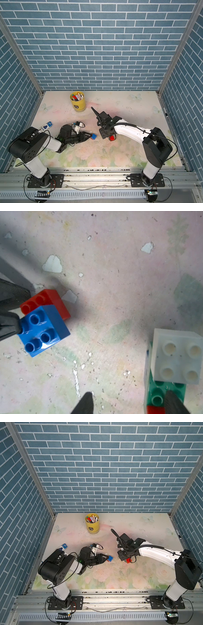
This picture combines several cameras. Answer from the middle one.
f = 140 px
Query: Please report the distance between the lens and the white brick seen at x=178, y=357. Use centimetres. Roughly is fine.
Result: 9 cm
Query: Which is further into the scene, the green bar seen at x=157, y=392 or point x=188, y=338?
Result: The green bar seen at x=157, y=392
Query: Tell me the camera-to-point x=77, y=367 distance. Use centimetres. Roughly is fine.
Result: 17 cm
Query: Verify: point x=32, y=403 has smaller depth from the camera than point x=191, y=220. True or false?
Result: False
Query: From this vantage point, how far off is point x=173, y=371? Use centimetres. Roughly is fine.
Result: 9 cm
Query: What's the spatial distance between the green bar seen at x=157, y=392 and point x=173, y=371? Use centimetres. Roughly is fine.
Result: 4 cm
